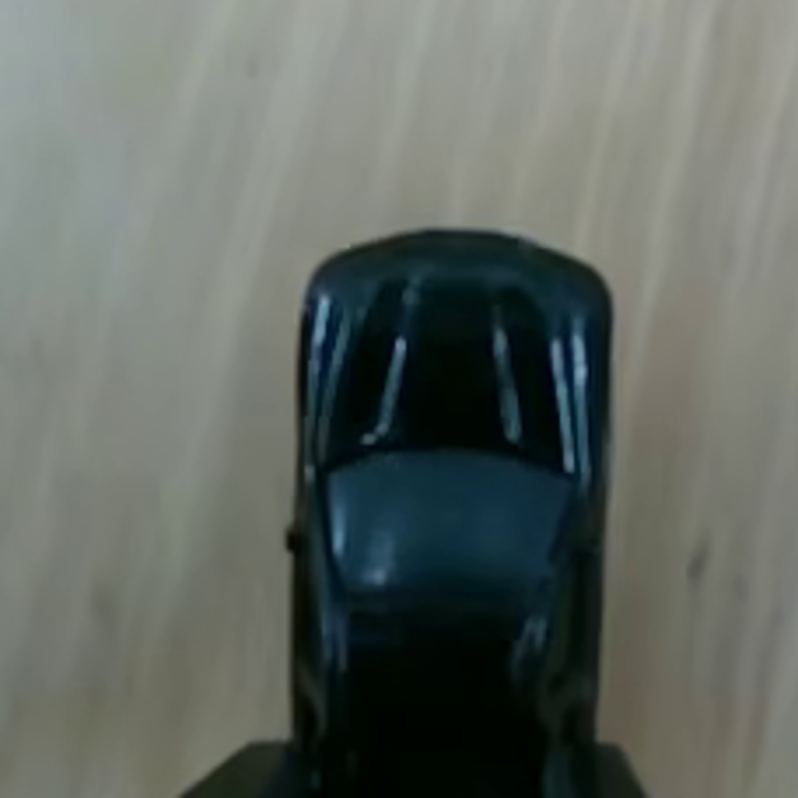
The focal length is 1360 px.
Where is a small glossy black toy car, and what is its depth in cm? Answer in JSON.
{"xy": [446, 540], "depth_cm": 11.3}
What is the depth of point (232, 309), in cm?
15.0
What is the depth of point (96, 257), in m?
0.150
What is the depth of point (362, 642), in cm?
11.2
